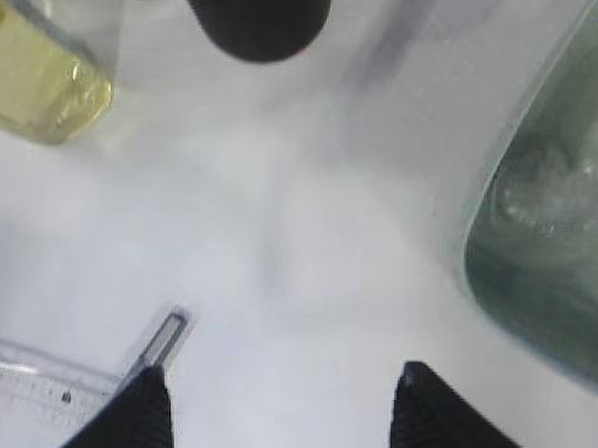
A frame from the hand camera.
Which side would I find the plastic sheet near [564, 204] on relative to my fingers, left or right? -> right
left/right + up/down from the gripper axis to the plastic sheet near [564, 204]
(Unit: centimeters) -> right by 15.9, down by 3.9
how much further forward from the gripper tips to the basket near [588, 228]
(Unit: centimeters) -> 20.1
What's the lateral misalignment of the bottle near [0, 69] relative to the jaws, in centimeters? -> left by 12.0
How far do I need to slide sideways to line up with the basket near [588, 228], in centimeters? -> right by 17.2
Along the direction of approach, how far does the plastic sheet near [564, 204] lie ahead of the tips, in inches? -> 8.2
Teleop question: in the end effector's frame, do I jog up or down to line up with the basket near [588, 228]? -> down
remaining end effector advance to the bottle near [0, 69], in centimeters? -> 18.3
